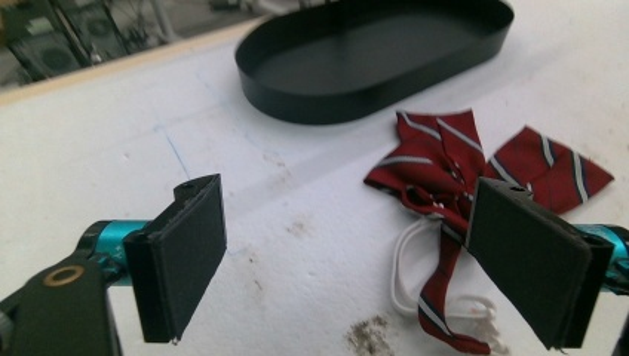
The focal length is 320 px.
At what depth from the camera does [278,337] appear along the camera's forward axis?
0.16 m

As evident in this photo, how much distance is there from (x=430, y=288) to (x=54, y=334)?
0.15m

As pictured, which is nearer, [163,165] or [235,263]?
[235,263]

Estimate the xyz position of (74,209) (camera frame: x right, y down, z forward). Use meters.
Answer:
(-0.162, 0.021, 0.216)

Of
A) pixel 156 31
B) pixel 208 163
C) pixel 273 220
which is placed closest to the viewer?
pixel 273 220

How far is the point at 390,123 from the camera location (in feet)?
0.86

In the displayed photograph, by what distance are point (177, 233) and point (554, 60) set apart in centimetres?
38.9

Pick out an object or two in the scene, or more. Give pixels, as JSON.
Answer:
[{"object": "bow tie", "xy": [445, 159]}]

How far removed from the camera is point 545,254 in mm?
73

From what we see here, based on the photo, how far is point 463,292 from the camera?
164 millimetres

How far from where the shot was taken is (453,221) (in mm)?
172

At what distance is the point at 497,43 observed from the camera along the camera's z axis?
1.015ft

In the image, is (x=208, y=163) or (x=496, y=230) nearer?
(x=496, y=230)

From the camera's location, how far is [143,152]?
251 mm

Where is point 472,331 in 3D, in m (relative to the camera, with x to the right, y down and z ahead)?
(0.076, 0.074, 0.155)

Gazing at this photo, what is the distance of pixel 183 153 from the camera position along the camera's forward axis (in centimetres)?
24.8

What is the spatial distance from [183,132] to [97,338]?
241 millimetres

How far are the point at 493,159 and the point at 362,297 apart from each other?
0.445 feet
